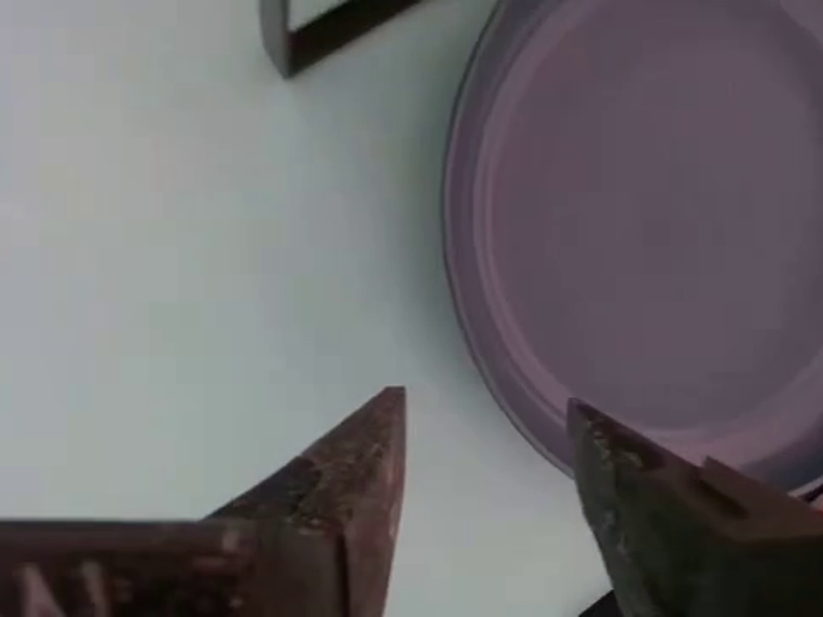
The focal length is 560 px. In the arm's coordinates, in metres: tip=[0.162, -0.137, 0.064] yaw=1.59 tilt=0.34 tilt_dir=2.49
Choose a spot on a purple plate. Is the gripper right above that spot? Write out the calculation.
Purple plate: pixel (707, 197)
Where the gripper would land: (405, 343)
Error right in the picture ≈ 0.114 m
Error up in the picture ≈ 0.052 m
Picture right, in the arm's axes = (cos(yaw), sin(yaw)) = (cos(1.59), sin(1.59)) = (-0.019, 1.000)
Picture up, in the arm's axes = (-sin(yaw), cos(yaw)) = (-1.000, -0.019)
Move = error right × picture right + error up × picture up = 0.114 × (-0.019, 1.000) + 0.052 × (-1.000, -0.019) = (-0.054, 0.113) m
New position = tip + move = (0.162, -0.137) + (-0.054, 0.113) = (0.108, -0.024) m
Length of the move = √((-0.054)² + 0.113²) = 0.125 m
Lined up (within 0.02 m)? 0.125 ≥ 0.02, so no
